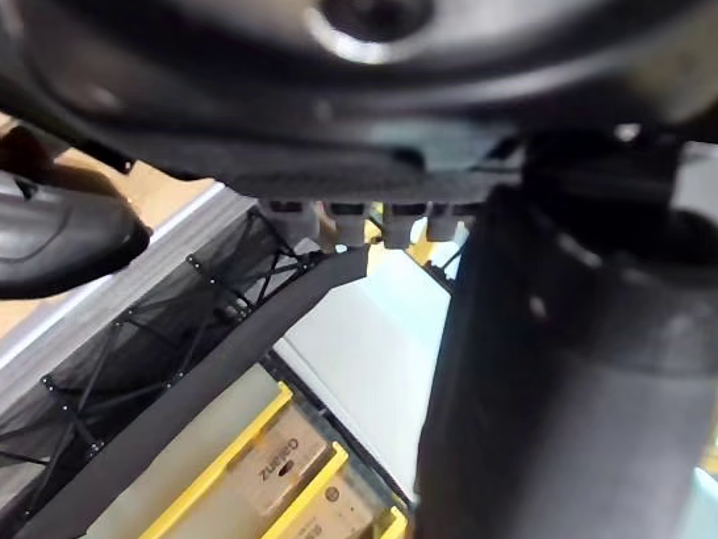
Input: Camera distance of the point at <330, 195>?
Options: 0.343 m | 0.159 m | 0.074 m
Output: 0.074 m
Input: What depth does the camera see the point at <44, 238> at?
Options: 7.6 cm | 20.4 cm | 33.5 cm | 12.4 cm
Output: 33.5 cm
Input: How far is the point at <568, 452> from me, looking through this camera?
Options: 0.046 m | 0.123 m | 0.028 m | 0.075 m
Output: 0.046 m
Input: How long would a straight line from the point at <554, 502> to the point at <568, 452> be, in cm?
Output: 0.7 cm
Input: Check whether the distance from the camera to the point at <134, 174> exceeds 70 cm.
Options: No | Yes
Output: No
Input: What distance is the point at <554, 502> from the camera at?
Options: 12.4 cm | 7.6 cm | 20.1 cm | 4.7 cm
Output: 4.7 cm
